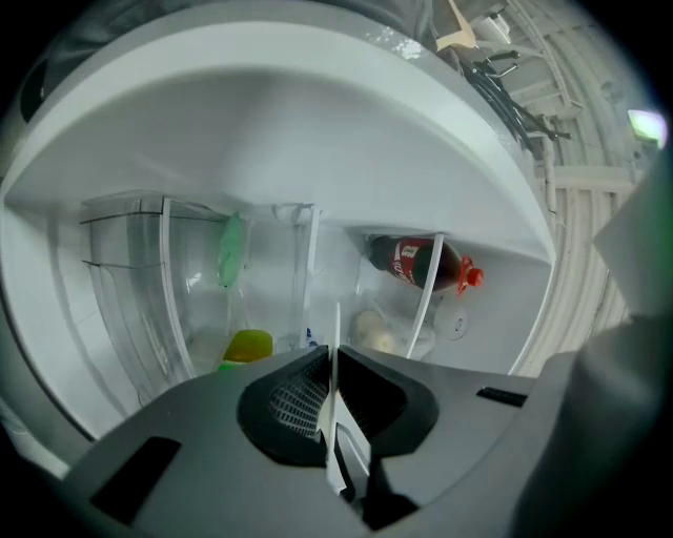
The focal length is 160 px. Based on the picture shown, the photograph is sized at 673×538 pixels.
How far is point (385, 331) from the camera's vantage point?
392 mm

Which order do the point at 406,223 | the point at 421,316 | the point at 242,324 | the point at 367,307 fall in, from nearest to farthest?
1. the point at 406,223
2. the point at 421,316
3. the point at 242,324
4. the point at 367,307

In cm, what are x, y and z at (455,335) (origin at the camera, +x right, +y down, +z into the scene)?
(32.8, 18.3, 34.5)

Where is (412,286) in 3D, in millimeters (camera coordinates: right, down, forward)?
(271, 63, 507)

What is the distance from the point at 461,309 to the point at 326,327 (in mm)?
407

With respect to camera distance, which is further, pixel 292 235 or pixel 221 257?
pixel 292 235

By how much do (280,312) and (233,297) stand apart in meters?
0.142

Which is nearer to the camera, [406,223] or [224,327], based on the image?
[406,223]

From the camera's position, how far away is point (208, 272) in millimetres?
344

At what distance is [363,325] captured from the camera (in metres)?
0.453

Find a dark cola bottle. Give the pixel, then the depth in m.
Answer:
[421, 263], 0.265 m

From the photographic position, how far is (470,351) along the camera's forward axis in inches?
11.77

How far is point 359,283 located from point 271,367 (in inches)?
17.91

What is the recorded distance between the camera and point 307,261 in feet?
0.561

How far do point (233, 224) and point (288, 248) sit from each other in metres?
0.172

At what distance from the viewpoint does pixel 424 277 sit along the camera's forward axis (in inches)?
10.38

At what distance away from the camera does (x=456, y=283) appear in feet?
0.748

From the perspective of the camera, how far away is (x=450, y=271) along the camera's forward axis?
0.767 ft
